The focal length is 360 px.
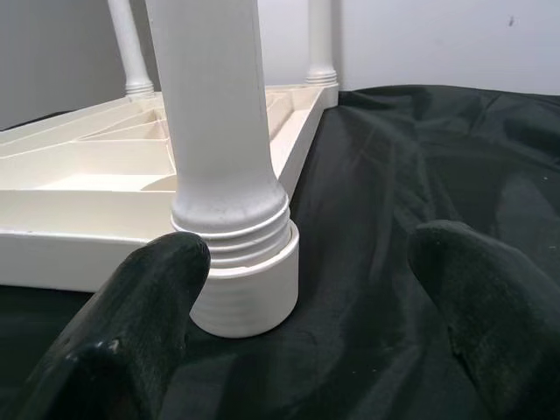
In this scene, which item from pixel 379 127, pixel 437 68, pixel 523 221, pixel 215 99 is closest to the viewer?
pixel 215 99

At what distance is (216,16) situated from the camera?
0.102 meters

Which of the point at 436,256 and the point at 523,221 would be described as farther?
the point at 523,221

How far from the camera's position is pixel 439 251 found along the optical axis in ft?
0.279

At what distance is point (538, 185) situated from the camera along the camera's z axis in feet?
0.775

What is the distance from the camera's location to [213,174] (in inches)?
4.75

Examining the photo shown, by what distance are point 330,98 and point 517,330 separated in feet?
1.663

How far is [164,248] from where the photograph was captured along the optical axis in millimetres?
81

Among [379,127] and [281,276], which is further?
[379,127]

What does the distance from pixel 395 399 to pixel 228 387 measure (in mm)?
55

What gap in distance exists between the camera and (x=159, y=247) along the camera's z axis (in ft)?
0.267

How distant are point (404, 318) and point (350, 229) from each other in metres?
0.073

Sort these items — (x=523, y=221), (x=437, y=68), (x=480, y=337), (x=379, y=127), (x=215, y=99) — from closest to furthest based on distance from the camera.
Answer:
(x=480, y=337)
(x=215, y=99)
(x=523, y=221)
(x=379, y=127)
(x=437, y=68)

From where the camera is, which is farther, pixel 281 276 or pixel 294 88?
pixel 294 88

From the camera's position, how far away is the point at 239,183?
0.123 metres

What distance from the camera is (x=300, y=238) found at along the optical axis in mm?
203

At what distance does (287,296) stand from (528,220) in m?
0.148

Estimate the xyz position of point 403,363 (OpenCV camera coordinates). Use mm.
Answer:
(43, 55, 123)

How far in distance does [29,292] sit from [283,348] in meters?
0.125

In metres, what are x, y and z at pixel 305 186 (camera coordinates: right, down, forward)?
(0.019, -0.014, 0.271)

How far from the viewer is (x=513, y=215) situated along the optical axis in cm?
20.3

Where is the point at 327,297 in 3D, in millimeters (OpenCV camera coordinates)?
(20, 41, 155)

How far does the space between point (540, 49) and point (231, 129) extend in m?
0.574
